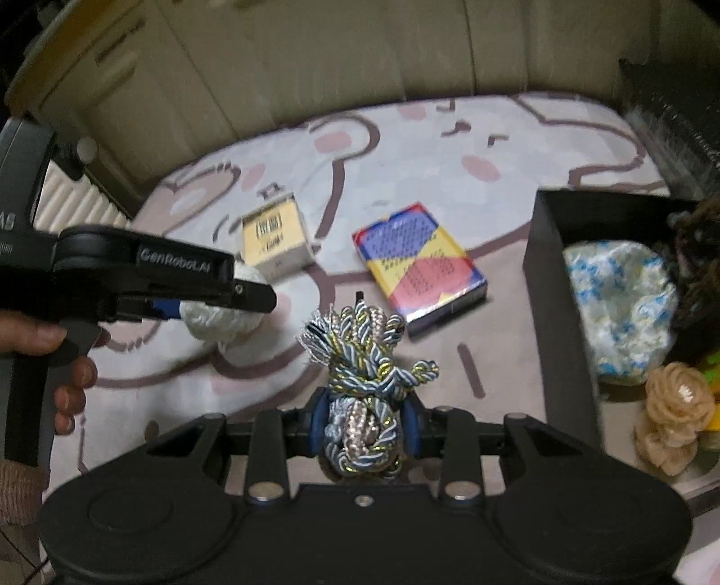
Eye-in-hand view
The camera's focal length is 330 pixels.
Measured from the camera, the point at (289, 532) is 5 centimetres away.
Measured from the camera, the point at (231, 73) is 34 centimetres away.
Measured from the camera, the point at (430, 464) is 16 centimetres away.
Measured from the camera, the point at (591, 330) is 15 centimetres away.
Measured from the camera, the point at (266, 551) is 4 centimetres away.
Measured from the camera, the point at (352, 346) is 13 centimetres away.
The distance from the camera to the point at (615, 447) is 14 centimetres.
